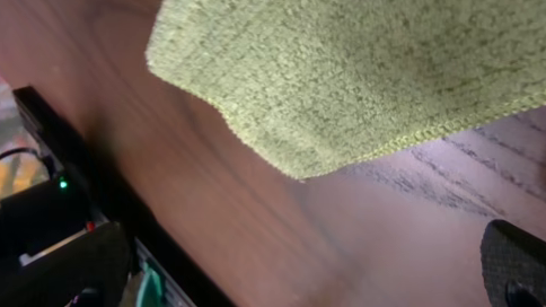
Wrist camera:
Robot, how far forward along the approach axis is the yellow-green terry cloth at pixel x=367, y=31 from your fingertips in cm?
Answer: 2.8
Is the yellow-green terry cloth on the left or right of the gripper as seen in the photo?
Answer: right
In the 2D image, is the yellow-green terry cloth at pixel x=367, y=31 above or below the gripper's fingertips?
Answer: above
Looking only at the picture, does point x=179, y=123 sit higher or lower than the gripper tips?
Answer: higher
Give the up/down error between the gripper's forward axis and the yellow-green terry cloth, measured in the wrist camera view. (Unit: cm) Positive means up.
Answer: 5.1
